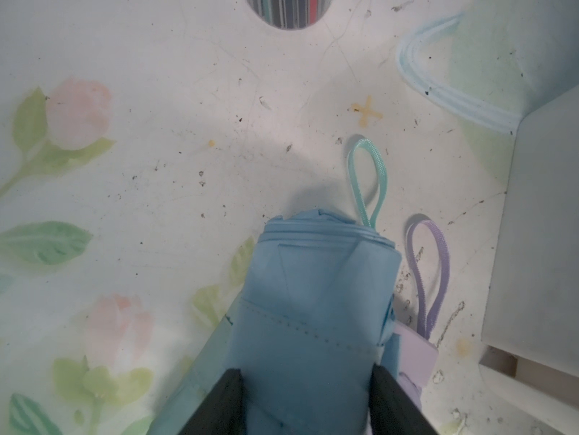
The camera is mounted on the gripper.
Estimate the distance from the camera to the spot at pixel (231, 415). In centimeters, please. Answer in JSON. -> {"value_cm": 7.7}
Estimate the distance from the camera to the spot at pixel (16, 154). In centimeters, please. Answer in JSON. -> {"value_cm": 16.4}
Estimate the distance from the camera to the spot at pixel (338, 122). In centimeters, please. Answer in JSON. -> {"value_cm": 18.0}
